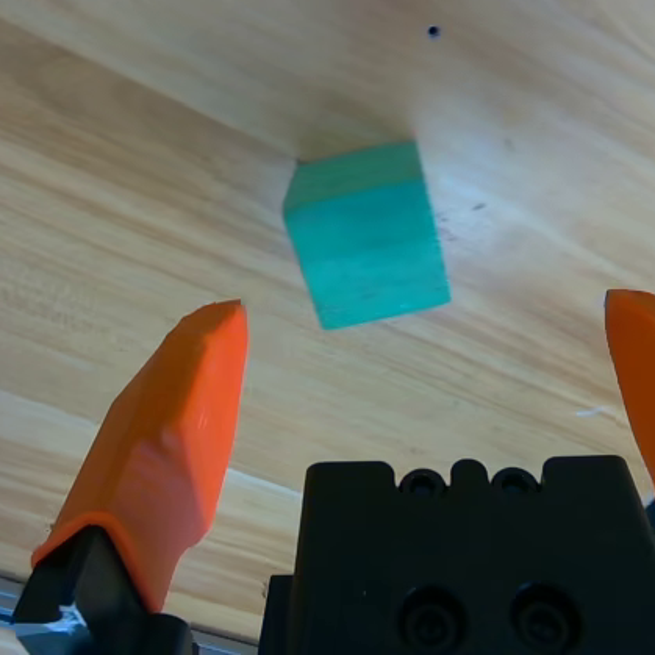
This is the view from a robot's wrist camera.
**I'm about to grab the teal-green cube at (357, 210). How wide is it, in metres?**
0.039 metres.

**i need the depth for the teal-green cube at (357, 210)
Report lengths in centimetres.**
16.6 centimetres.

